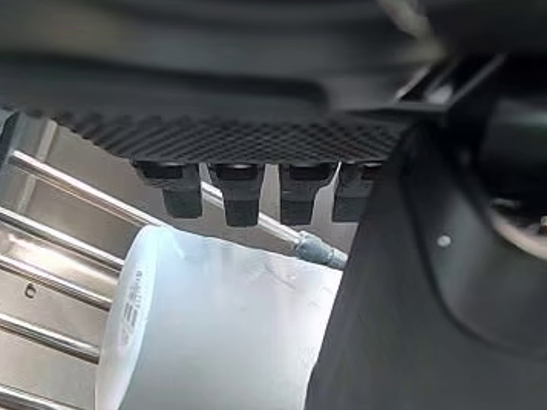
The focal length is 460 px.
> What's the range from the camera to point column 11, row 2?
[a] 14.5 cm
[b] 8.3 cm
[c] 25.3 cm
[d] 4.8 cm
[d] 4.8 cm
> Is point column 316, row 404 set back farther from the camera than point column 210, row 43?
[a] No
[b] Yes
[b] Yes
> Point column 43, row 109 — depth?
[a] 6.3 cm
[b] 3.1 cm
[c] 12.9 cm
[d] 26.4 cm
[a] 6.3 cm
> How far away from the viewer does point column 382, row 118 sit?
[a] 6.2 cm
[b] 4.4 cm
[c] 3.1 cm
[a] 6.2 cm
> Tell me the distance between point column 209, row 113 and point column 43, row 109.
2.2 cm.
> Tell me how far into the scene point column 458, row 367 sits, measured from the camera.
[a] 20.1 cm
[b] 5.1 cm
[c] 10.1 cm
[b] 5.1 cm
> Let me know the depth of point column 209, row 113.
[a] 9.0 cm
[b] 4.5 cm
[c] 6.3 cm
[c] 6.3 cm
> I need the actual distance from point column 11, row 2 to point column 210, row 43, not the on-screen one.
1.9 cm.
